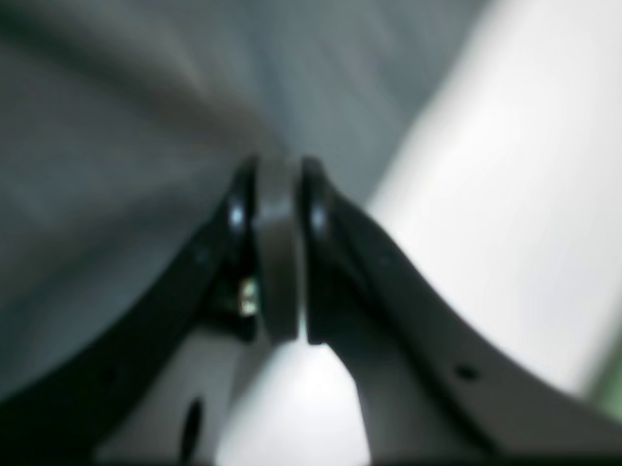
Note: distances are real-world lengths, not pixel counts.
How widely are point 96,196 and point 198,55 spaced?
0.040 metres

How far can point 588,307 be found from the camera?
0.201 m

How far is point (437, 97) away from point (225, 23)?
2.63 inches

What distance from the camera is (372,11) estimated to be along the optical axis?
4.61 inches

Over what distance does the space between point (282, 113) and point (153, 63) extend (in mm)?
33

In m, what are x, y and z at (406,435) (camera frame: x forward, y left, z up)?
(0.069, -0.015, -0.031)

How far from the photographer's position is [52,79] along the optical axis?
0.089 metres

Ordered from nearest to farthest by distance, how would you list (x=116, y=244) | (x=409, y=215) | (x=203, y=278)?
1. (x=203, y=278)
2. (x=116, y=244)
3. (x=409, y=215)

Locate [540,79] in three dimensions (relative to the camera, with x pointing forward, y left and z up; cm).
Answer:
(15.2, -7.8, 5.3)

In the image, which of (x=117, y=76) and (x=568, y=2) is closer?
(x=117, y=76)

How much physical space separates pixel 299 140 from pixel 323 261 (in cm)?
4.1

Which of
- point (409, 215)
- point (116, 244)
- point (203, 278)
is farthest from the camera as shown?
point (409, 215)

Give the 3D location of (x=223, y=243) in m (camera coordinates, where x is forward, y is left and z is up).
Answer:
(0.086, 0.017, -0.002)

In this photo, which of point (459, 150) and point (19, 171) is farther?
point (459, 150)

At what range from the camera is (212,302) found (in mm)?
75

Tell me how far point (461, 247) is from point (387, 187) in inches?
1.59

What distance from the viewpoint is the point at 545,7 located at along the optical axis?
0.474 ft

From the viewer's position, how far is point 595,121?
0.170m

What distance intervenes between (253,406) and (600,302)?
0.545 ft

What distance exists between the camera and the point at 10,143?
0.291 feet

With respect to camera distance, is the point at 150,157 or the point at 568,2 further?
the point at 568,2

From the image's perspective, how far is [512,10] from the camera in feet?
0.455

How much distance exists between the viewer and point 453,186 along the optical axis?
147 millimetres
